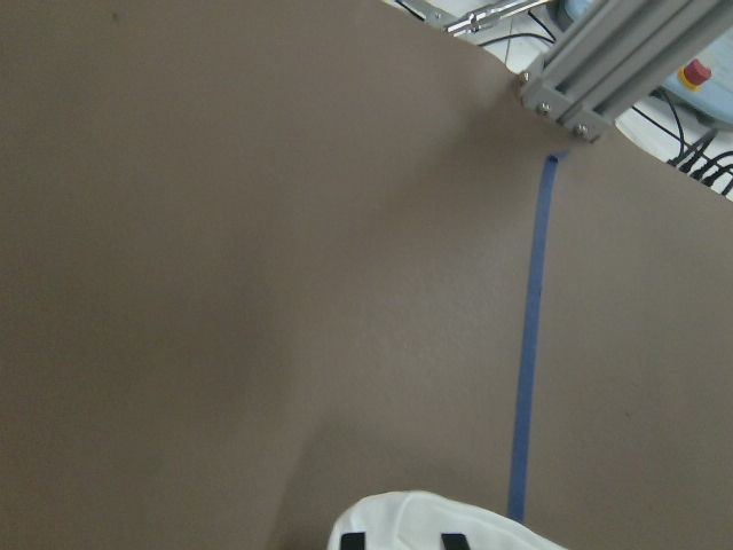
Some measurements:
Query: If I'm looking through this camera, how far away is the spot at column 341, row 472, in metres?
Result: about 0.241 metres
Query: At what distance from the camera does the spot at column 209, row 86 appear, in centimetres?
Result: about 28.8 centimetres
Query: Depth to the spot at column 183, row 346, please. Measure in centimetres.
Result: about 23.5 centimetres
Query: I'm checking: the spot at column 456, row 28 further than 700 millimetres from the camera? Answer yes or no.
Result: no
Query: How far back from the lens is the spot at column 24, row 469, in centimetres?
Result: about 19.8 centimetres
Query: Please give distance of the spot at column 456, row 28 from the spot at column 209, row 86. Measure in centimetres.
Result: about 31.5 centimetres
